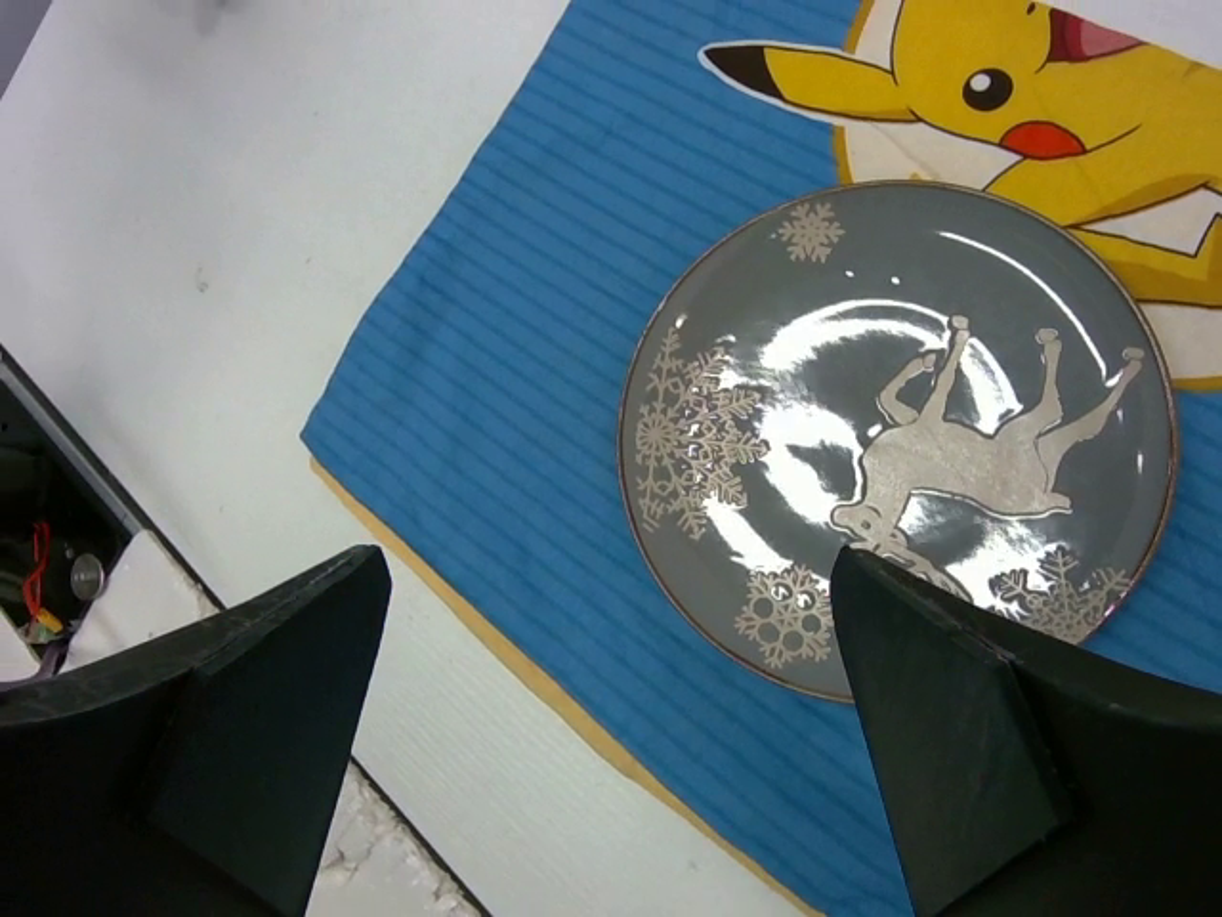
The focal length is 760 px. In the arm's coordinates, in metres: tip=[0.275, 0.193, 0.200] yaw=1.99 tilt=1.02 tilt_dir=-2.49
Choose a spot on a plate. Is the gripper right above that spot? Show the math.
Plate: pixel (764, 325)
Spot straight below the gripper: (761, 554)
Gap right in the picture ~ 0.005 m
Gap up in the picture ~ 0.100 m
Picture right, in the arm's axes = (cos(yaw), sin(yaw)) = (cos(1.99), sin(1.99)) = (-0.407, 0.913)
Picture up, in the arm's axes = (-sin(yaw), cos(yaw)) = (-0.913, -0.407)
Move = gap right * picture right + gap up * picture up = 0.005 * (-0.407, 0.913) + 0.100 * (-0.913, -0.407) = (-0.093, -0.036) m
Target = tip + move = (0.275, 0.193) + (-0.093, -0.036) = (0.182, 0.157) m
Distance to move = sqrt((-0.093)**2 + (-0.036)**2) = 0.100 m
Lined up (within 0.02 m)? 0.100 >= 0.02, so no
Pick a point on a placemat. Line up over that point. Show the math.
Placemat: pixel (518, 344)
Spot straight below the gripper: (761, 554)
Gap right in the picture ~ -0.121 m
Gap up in the picture ~ 0.105 m
Picture right, in the arm's axes = (cos(yaw), sin(yaw)) = (cos(1.99), sin(1.99)) = (-0.407, 0.913)
Picture up, in the arm's axes = (-sin(yaw), cos(yaw)) = (-0.913, -0.407)
Move = gap right * picture right + gap up * picture up = -0.121 * (-0.407, 0.913) + 0.105 * (-0.913, -0.407) = (-0.047, -0.153) m
Target = tip + move = (0.275, 0.193) + (-0.047, -0.153) = (0.228, 0.040) m
Distance to move = sqrt((-0.047)**2 + (-0.153)**2) = 0.160 m
Lined up already (within 0.02 m)? 0.160 >= 0.02, so no
